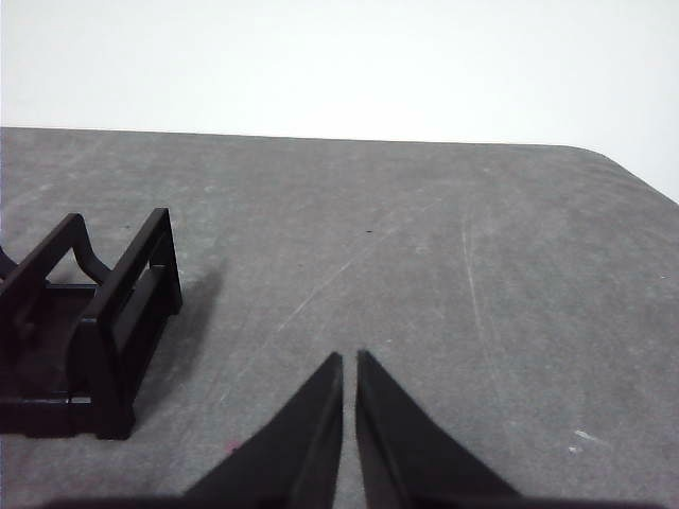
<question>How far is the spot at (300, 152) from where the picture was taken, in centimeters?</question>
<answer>65.3 cm.</answer>
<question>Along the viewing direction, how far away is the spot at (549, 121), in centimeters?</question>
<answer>71.5 cm.</answer>
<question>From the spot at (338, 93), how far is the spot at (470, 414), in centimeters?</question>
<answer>51.8 cm.</answer>
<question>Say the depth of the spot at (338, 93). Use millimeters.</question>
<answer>679 mm.</answer>
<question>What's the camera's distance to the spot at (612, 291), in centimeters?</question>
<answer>40.0 cm.</answer>
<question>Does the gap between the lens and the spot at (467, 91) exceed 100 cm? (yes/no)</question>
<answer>No.</answer>
